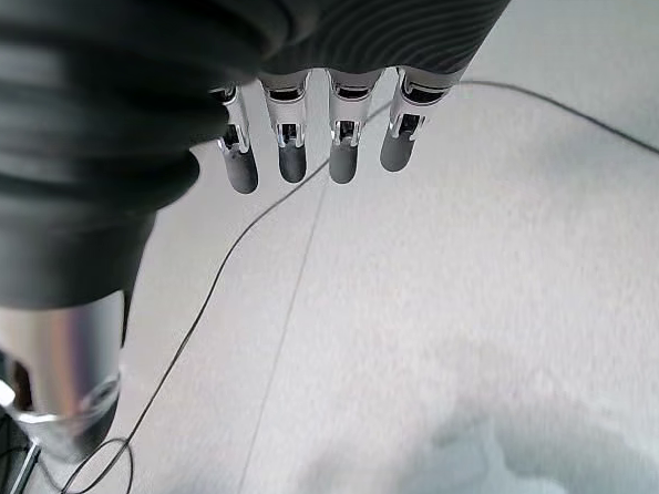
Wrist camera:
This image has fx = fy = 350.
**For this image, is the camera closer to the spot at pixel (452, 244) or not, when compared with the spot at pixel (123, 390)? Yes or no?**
yes

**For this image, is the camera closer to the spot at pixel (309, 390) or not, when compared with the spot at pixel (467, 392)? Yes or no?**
no

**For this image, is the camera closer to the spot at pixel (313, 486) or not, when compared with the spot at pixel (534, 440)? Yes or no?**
no

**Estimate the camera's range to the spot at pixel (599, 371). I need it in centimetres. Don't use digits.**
forty-five centimetres

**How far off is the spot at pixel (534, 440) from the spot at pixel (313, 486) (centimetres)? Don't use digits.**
thirty centimetres

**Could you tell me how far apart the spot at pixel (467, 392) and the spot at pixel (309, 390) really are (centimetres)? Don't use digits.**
twenty-five centimetres

